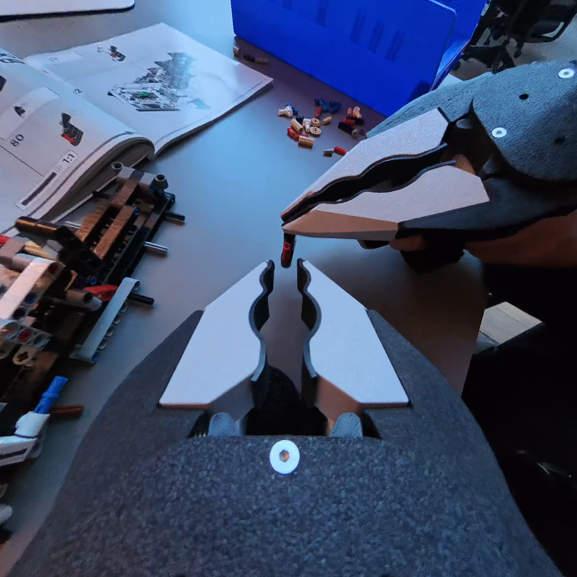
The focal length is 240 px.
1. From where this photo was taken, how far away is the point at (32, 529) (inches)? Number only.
4.3
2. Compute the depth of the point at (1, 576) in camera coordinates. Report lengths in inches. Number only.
4.0
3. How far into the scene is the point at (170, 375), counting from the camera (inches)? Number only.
2.8
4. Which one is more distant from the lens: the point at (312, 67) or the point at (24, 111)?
point at (312, 67)
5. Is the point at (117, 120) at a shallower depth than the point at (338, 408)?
no
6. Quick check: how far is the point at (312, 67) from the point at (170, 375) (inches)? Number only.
16.2
